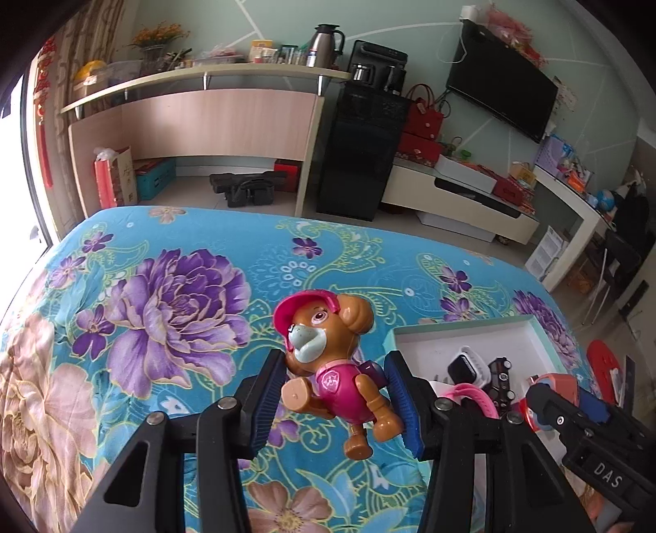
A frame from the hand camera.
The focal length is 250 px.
- Between pixel (135,164) and pixel (285,83), how far is it (inches)? Tell me briefly.
- ~40.2 inches
- Can you tell how far pixel (530,301) is from the camera (inches)? Tell me briefly.
- Depth: 15.7 inches.
- What distance is the teal-rimmed white box near (451,332) from the camera at (inches)? Tell me briefly.
- About 11.6 inches from the camera.
- Compute the depth of pixel (479,333) in camera coordinates. [inches] Tell me briefly.
- About 12.3 inches from the camera.
